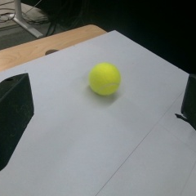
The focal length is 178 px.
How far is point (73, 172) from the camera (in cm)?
25.7
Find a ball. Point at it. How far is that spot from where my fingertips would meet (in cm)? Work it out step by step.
Where the fingertips would meet: pixel (103, 90), depth ≈ 10.8 cm
Ball: pixel (105, 79), depth ≈ 33.9 cm
Ahead = object depth - fingertip depth = 33.9 - 10.8 = 23.1 cm
Right of the fingertips ≈ 1.3 cm
Down from the fingertips ≈ -3.1 cm
Straight-line distance = sqrt(ahead^2 + right^2 + down^2) = sqrt(23.1^2 + 1.3^2 + (-3.1)^2) = 23.3 cm
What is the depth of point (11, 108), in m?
0.077
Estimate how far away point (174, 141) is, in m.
0.335
